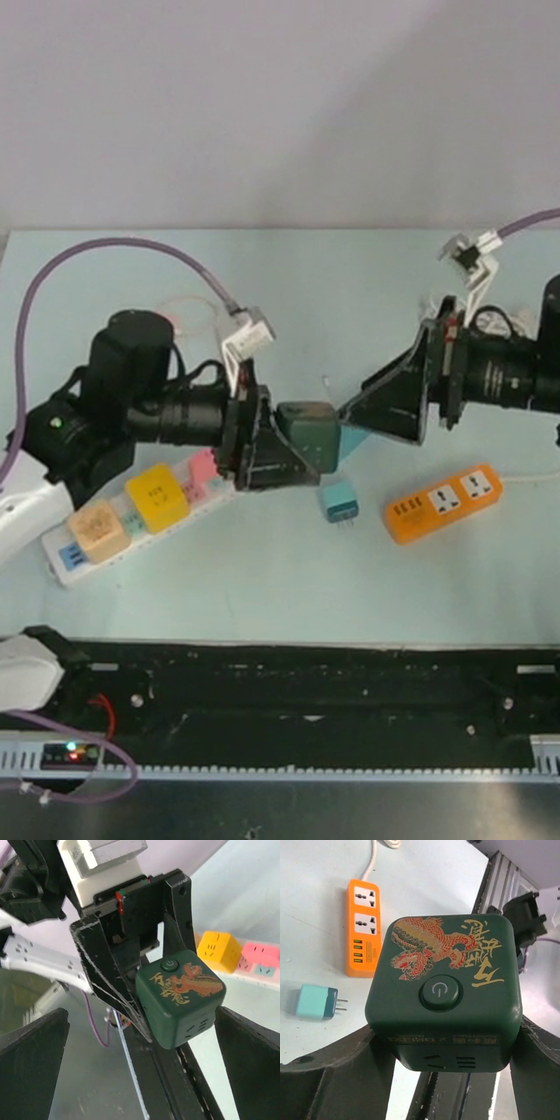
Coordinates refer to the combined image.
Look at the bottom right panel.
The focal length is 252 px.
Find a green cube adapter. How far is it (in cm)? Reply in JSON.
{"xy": [444, 991], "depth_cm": 8.8}
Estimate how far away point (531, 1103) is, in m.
0.099
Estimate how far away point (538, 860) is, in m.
0.705
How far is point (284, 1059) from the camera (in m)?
0.312
